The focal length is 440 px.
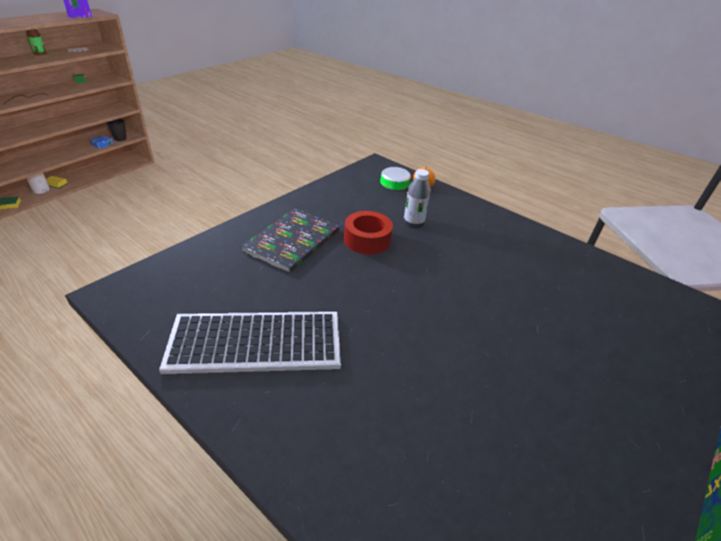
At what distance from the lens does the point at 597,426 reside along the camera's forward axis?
72.5 centimetres

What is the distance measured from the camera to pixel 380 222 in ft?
3.535

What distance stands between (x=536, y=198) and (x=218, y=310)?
2215mm

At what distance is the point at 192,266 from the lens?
37.98 inches

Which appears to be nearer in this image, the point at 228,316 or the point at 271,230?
the point at 228,316

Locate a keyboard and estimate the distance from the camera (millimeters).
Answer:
(252, 343), 789 millimeters

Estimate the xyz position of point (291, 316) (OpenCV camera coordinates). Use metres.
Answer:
(-0.131, 0.088, 0.845)

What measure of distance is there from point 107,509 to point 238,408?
0.756 m

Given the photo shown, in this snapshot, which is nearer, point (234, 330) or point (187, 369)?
point (187, 369)

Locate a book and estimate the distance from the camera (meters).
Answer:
(290, 240), 1.036 meters

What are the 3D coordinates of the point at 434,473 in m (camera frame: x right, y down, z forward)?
(0.108, 0.295, 0.646)

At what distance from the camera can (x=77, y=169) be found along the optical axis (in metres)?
2.456

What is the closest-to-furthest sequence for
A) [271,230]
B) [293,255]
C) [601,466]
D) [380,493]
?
[380,493] < [601,466] < [293,255] < [271,230]

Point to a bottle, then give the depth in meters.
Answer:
[417, 200], 1.086 meters

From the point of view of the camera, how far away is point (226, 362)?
2.477ft

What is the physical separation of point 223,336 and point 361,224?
1.488 ft

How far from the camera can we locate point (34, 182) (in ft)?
7.224

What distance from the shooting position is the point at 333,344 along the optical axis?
79.8 centimetres

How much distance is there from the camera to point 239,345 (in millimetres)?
786

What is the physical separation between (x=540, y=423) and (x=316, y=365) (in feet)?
1.245
